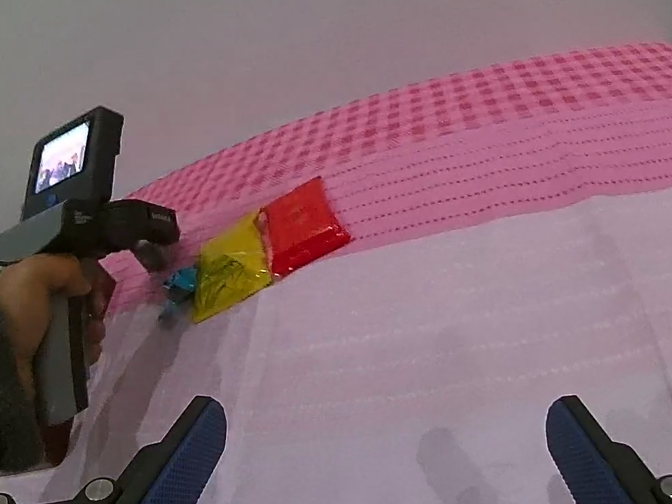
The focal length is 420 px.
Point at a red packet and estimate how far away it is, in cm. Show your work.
Pixel: (306, 230)
Edges: (268, 242), (331, 211)
Size in the image = sqrt((331 - 268)**2 + (242 - 211)**2) = 70 px
True size ~ 5.6 cm
Distance from the camera = focal length * true size / size in the image = 420 * 5.6 / 70 = 33.6 cm
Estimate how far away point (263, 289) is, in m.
0.302
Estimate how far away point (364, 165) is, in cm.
37.4
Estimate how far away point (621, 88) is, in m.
0.337
